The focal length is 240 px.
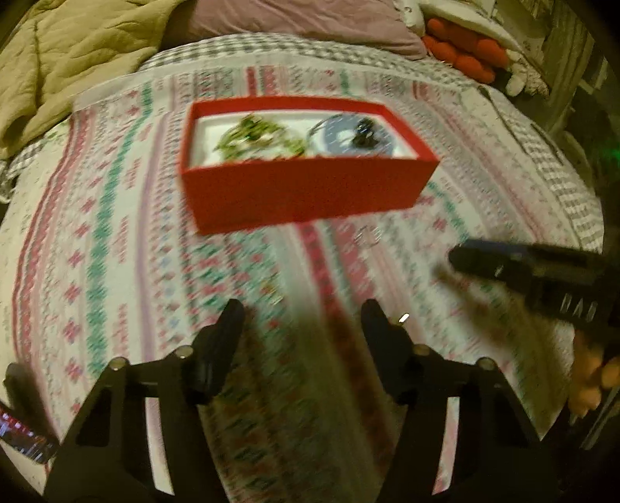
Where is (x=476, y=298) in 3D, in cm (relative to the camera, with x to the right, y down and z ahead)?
(14.0, 4.0, 16.3)

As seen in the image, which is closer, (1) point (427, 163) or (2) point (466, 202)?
(1) point (427, 163)

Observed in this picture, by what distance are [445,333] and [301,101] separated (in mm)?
214

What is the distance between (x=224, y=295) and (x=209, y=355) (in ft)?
0.21

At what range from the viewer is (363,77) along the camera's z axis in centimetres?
32.6

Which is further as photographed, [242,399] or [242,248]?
[242,248]

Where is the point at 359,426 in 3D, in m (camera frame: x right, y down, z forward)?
(0.029, 0.098, 0.106)

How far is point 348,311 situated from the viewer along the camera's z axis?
5.69 inches

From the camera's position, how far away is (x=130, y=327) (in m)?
0.11

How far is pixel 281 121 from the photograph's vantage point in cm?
17.8

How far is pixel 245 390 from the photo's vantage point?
0.11 meters

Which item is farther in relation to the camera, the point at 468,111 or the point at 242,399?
the point at 468,111

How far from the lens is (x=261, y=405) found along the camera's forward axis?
0.346 feet

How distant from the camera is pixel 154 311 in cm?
12.0

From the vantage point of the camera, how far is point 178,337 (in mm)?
116

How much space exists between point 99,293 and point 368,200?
20.7cm

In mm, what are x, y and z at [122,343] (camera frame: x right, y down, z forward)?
(-115, 58, 106)

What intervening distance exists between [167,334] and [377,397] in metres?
0.13

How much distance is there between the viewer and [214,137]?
156mm

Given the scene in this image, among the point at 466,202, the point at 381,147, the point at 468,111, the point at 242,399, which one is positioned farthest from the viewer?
the point at 468,111

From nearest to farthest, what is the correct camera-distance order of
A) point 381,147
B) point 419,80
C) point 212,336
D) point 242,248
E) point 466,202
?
1. point 212,336
2. point 242,248
3. point 381,147
4. point 466,202
5. point 419,80

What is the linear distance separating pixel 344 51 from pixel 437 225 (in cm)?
41.4

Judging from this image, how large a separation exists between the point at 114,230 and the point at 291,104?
17.7cm
